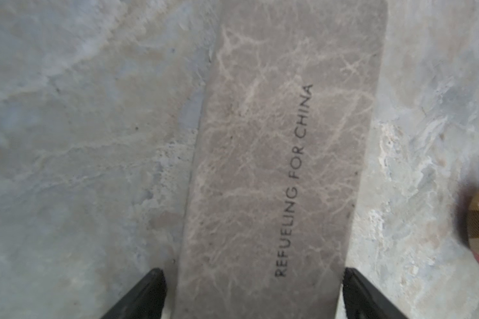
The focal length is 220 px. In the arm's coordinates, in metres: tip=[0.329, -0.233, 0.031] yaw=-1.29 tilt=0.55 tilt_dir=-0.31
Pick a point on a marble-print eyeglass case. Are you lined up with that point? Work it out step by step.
Marble-print eyeglass case: pixel (285, 124)
Spot straight below the gripper: (255, 277)
Error right in the picture ≈ 0.006 m
Error up in the picture ≈ 0.061 m
Picture right, in the arm's axes = (cos(yaw), sin(yaw)) = (cos(-1.29), sin(-1.29)) = (0.277, -0.961)
Picture up, in the arm's axes = (-sin(yaw), cos(yaw)) = (0.961, 0.277)
Move = error right × picture right + error up × picture up = 0.006 × (0.277, -0.961) + 0.061 × (0.961, 0.277) = (0.060, 0.011) m
Target = tip + move = (0.329, -0.233) + (0.060, 0.011) = (0.389, -0.222) m
Distance to move = √(0.060² + 0.011²) = 0.061 m
Lined up (within 0.02 m)? 0.061 ≥ 0.02, so no
